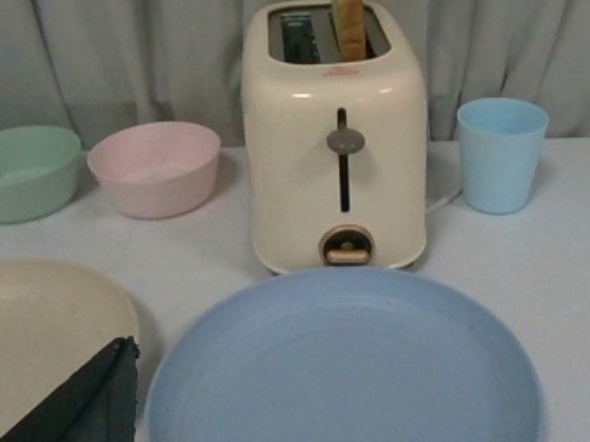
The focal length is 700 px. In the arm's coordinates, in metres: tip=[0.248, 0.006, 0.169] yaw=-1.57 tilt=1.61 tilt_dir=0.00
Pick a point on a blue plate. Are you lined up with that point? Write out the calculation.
Blue plate: pixel (345, 413)
Going straight down, the gripper lands: below the image
Gap right in the image: about -0.010 m
Gap up in the image: about 0.224 m
Image right, in the arm's axes = (cos(yaw), sin(yaw)) = (cos(-1.57), sin(-1.57)) = (0.001, -1.000)
Image up, in the arm's axes = (-sin(yaw), cos(yaw)) = (1.000, 0.001)
Move = gap right * image right + gap up * image up = -0.010 * (0.001, -1.000) + 0.224 * (1.000, 0.001) = (0.224, 0.010) m
Goal = tip + move = (0.248, 0.006) + (0.224, 0.010) = (0.472, 0.016) m
Distance to move = sqrt(0.224^2 + 0.010^2) = 0.224 m
Lined up (within 0.02 m)? 0.224 >= 0.02, so no
